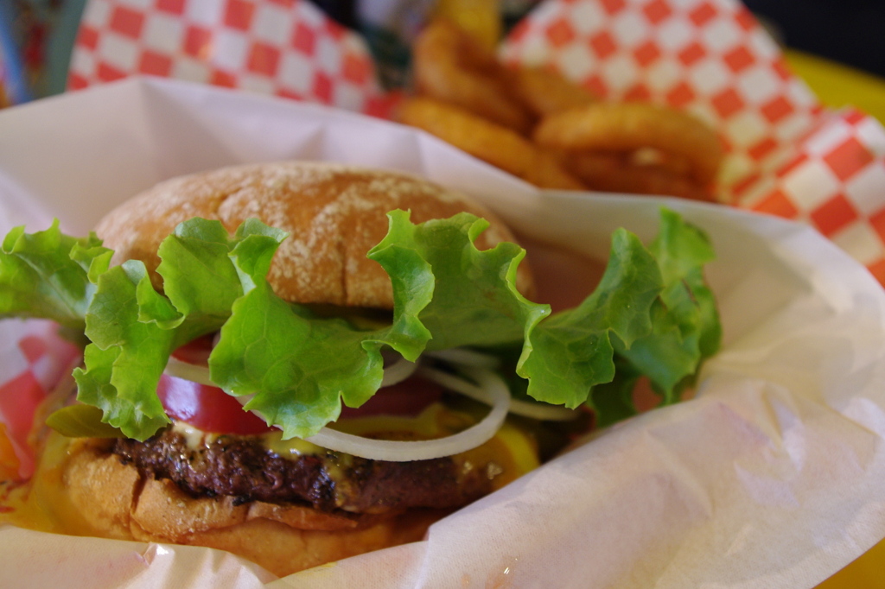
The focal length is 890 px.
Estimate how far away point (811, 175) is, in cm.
31.9
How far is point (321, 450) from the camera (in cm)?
22.5
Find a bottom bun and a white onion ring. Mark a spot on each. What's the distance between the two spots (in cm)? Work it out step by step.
Bottom bun: pixel (223, 518), depth ≈ 22.0 cm
White onion ring: pixel (397, 447), depth ≈ 22.5 cm
Difference across the image ≈ 4.6 cm
Depth difference = 22.5 - 22.0 = 0.5 cm
Distance = √(difference across the image² + depth difference²) = √(4.6² + 0.5²) = 4.6 cm
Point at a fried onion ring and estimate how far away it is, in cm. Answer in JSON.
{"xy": [635, 133], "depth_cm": 35.3}
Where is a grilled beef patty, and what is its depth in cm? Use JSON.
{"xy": [305, 475], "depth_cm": 22.4}
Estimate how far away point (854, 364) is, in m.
0.247
